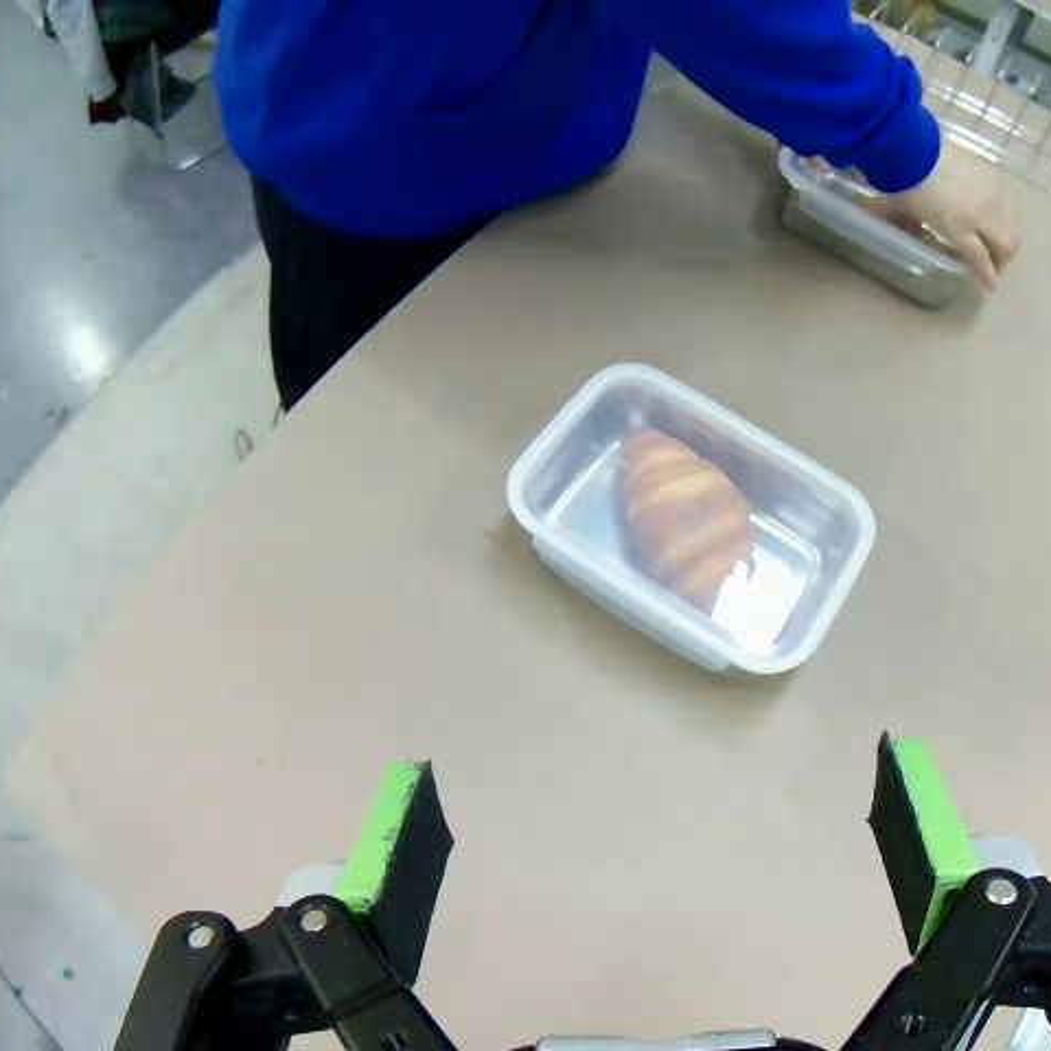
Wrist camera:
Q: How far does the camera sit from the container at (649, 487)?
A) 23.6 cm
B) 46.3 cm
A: B) 46.3 cm
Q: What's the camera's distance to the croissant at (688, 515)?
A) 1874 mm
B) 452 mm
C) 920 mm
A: B) 452 mm
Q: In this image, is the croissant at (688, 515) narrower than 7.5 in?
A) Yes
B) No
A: A) Yes
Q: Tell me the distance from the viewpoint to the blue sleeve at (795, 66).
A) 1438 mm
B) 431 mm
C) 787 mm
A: B) 431 mm
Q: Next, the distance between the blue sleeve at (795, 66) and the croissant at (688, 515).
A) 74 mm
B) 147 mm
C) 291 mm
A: C) 291 mm
